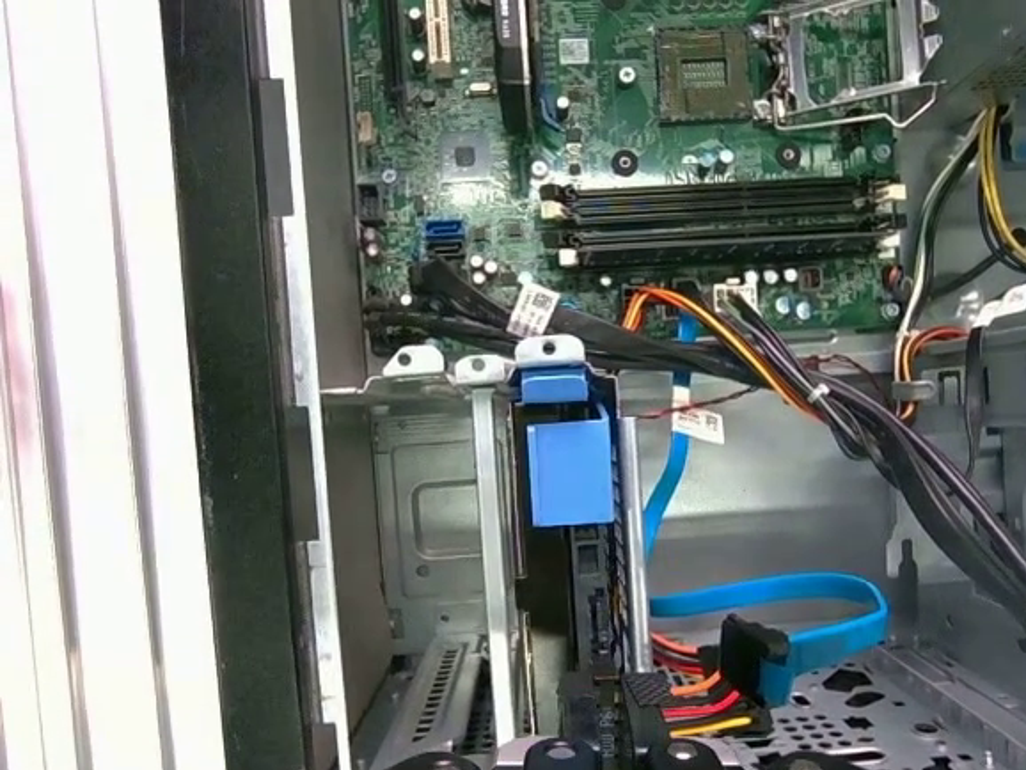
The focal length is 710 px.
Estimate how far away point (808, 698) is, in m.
0.283
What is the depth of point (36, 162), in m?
0.325
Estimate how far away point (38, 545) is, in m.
0.330
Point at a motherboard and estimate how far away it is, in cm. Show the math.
Position in the image: (590, 149)
Edge pixels: (357, 165), (893, 165)
Size in the image = 893 - 357 = 536 px
True size ~ 24.4 cm
Depth = focal length * true size / size in the image = 710 * 24.4 / 536 = 32.3 cm
